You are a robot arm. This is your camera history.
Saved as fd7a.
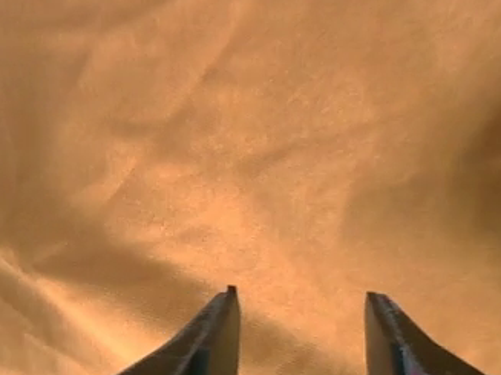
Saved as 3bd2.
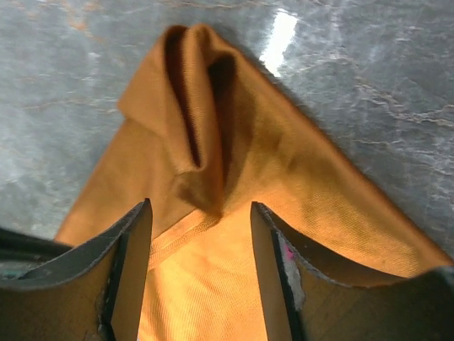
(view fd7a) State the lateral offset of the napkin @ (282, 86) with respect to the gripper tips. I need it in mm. 6 mm to the left
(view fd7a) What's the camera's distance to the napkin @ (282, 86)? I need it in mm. About 178 mm
